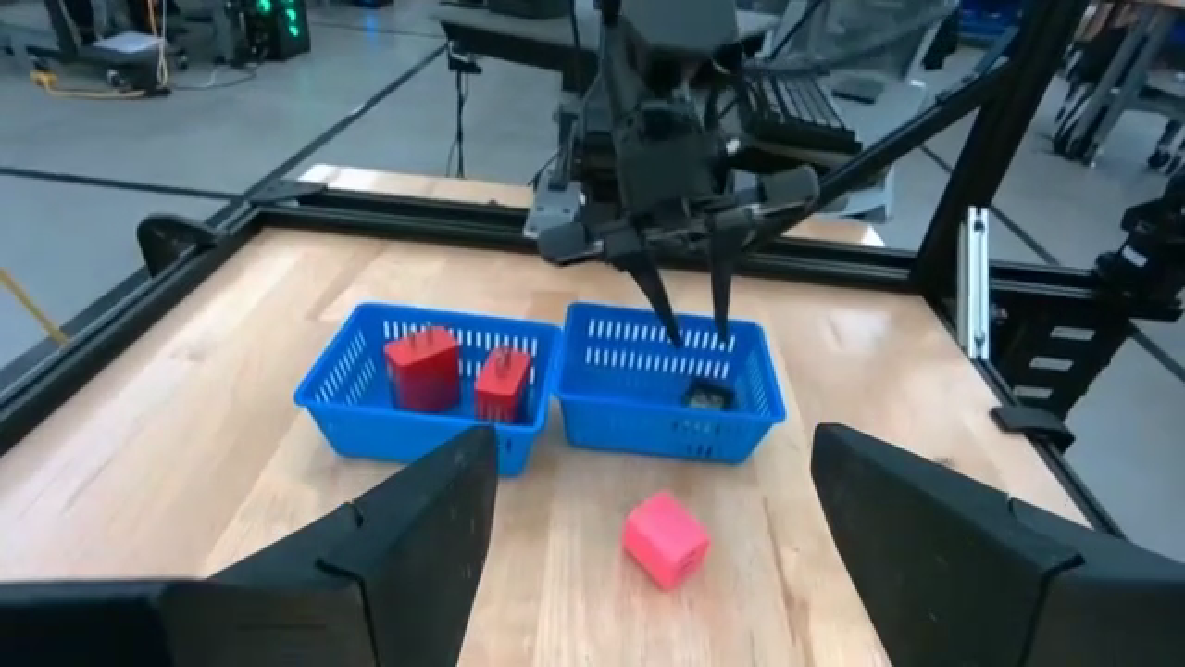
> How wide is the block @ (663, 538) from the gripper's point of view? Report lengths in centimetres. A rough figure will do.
5
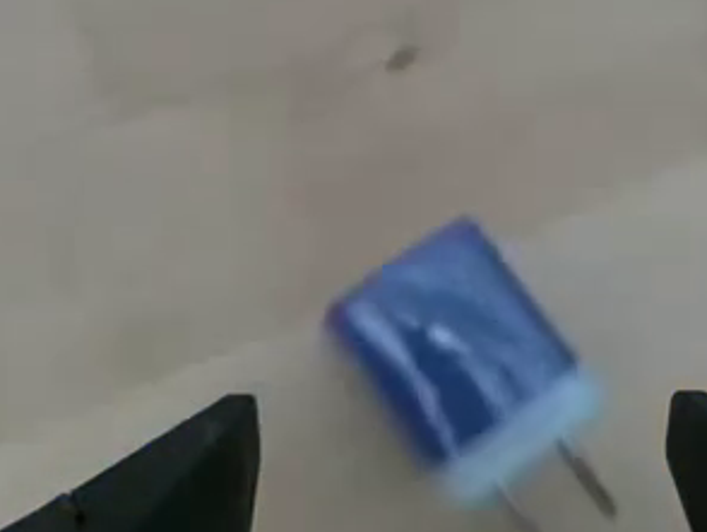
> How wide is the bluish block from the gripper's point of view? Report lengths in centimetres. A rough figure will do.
3
